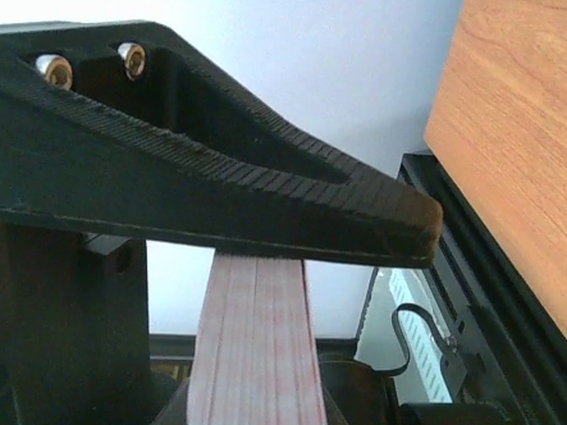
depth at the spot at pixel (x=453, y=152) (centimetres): 40
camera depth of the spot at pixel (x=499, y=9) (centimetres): 34
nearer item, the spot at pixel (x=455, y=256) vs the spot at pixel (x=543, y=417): spot at pixel (x=543, y=417)
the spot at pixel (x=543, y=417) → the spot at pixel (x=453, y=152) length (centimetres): 20
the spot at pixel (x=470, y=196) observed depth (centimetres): 37
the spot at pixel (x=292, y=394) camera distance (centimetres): 7
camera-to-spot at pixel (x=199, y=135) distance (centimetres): 11
